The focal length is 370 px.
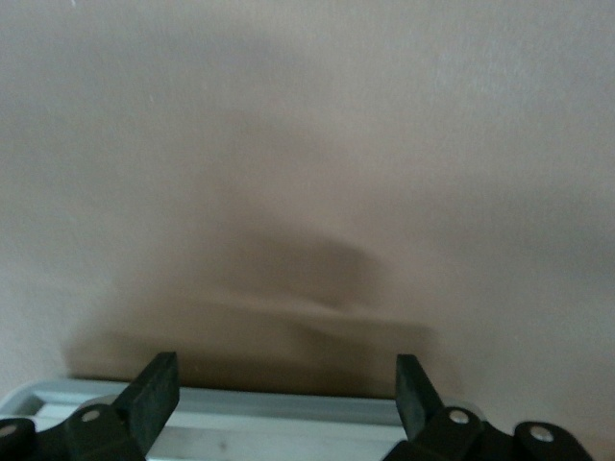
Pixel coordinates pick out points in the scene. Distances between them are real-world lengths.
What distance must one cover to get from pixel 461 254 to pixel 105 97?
18.9cm

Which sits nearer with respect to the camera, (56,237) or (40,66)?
(40,66)

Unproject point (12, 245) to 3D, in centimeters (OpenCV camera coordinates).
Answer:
(-16.5, 0.6, 20.4)

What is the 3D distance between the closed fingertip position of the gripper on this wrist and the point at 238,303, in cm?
6.2

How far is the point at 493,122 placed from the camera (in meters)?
0.164

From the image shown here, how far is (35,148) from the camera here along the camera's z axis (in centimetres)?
18.1

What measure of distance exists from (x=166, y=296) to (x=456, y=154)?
6.76 inches

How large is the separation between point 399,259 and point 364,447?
0.370 ft

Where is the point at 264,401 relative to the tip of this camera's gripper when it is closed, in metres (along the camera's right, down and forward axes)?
(-0.017, 0.039, 0.061)

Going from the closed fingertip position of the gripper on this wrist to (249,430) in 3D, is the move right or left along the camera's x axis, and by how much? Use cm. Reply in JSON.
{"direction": "left", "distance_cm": 2.5}

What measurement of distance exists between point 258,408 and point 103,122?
6.96 inches

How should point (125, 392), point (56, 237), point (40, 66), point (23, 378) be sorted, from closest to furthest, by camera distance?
point (125, 392)
point (40, 66)
point (56, 237)
point (23, 378)

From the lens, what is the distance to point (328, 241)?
194 mm

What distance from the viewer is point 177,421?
215mm

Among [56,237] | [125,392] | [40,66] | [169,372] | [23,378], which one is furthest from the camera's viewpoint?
[23,378]

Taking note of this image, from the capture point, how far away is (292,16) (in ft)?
0.499

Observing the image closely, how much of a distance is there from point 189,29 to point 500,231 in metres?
0.172

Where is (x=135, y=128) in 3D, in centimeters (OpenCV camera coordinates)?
(-8.2, -5.0, 17.5)

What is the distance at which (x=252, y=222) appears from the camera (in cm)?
19.1

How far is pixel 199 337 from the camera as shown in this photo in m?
0.224

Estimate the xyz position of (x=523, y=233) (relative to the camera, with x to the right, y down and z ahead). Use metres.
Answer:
(0.107, 0.000, 0.185)

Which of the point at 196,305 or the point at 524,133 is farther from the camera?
the point at 196,305

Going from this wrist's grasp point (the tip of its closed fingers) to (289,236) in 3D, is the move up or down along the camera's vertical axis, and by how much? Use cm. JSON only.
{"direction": "up", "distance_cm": 6.1}

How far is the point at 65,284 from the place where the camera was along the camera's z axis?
0.213 meters

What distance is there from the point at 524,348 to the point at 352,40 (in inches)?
7.51

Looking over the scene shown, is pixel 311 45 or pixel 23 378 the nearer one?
pixel 311 45

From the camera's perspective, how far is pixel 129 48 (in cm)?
16.0
